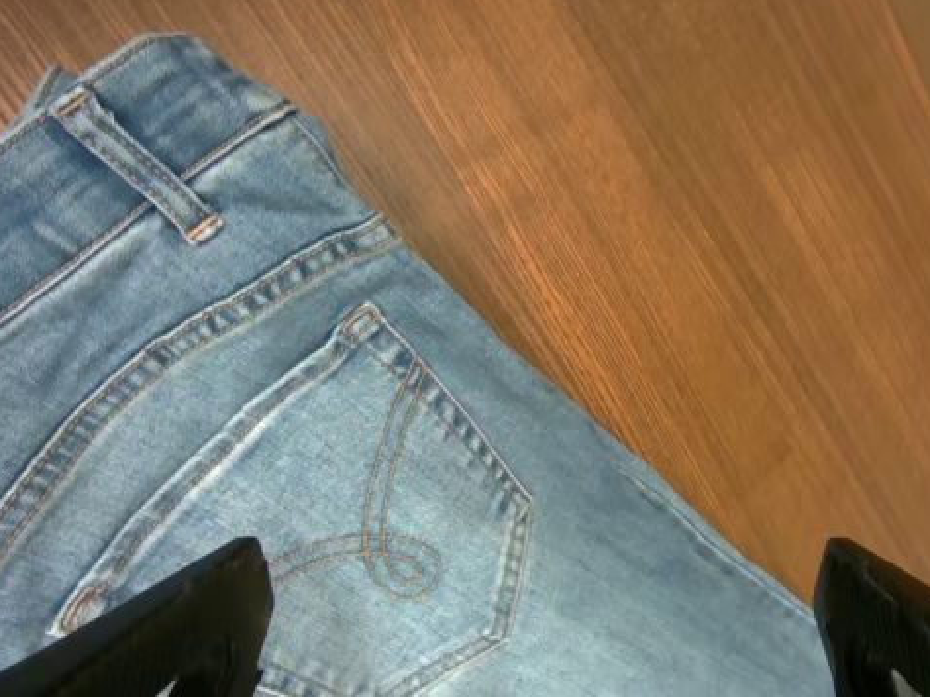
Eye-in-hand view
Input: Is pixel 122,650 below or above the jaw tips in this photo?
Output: below
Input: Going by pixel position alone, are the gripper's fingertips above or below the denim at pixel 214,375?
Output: below
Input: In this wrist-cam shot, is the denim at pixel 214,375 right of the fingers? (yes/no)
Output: no
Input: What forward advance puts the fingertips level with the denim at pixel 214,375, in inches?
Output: around 5.9 inches
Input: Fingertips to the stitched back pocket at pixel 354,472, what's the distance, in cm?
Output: around 19.5 centimeters
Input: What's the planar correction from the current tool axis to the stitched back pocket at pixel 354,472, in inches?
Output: left 3.2 inches and down 3.8 inches
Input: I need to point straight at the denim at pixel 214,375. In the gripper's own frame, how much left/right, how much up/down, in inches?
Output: left 5.2 inches and down 1.9 inches
